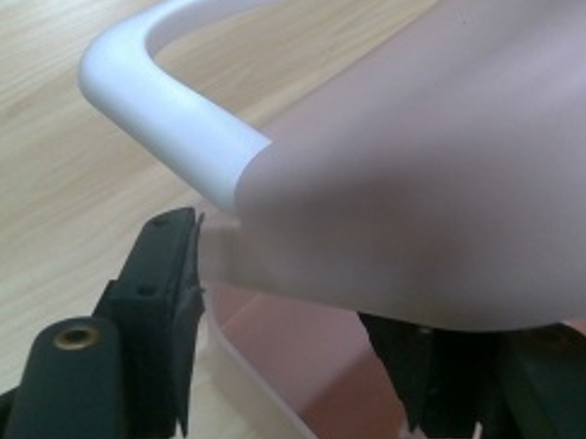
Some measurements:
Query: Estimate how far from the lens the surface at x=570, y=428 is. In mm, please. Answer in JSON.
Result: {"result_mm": 59}
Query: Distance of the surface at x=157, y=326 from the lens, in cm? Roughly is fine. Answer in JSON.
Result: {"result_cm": 7}
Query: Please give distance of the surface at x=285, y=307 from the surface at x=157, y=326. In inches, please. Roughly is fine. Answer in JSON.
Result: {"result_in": 10}
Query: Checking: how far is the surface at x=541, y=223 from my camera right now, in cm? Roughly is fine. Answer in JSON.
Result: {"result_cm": 6}
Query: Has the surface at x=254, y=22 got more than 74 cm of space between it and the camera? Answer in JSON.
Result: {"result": false}
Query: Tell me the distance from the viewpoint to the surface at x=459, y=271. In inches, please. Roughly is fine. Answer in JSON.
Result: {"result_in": 3}
